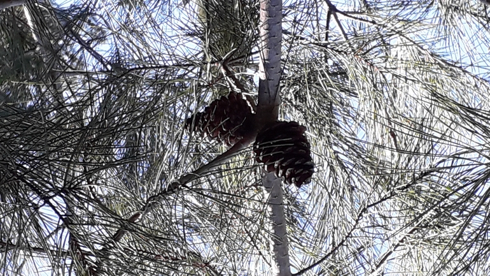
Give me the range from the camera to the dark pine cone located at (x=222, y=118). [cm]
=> 96.0 centimetres
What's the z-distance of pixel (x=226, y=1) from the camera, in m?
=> 1.110 metres
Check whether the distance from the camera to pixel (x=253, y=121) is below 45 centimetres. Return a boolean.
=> false
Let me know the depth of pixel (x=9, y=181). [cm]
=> 90.3 centimetres
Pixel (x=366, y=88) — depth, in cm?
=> 110.5 centimetres
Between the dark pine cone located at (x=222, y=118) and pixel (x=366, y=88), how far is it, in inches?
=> 9.8 inches
